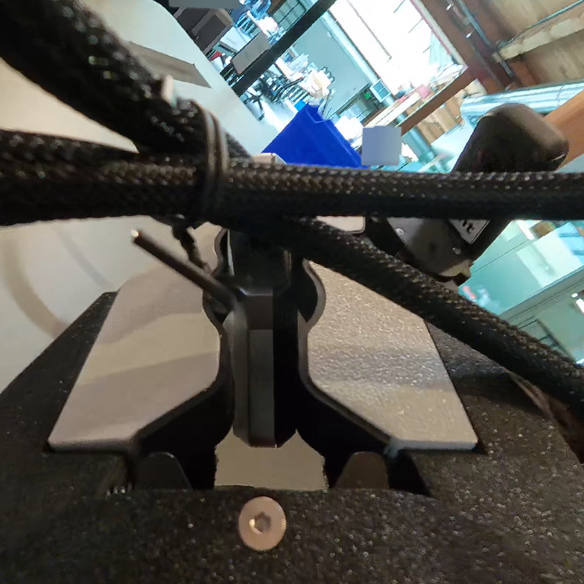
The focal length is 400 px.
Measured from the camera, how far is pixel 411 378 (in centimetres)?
7.7

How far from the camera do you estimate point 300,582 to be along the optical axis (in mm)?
49

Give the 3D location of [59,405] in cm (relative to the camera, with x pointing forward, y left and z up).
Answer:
(6.8, 4.0, -1.9)

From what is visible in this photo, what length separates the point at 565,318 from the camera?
4508mm

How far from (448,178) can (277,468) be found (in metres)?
0.191

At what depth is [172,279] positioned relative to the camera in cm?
9.7

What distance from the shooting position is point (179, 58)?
1.708 ft

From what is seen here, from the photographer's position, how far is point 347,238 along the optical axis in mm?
69

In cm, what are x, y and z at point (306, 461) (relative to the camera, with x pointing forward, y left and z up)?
(24.1, -0.7, -9.5)

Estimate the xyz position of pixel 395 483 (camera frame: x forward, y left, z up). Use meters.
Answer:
(0.070, -0.016, -0.030)

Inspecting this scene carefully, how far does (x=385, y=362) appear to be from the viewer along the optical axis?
8.0 centimetres

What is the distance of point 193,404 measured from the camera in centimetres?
7.0

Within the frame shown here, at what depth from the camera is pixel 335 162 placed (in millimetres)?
532
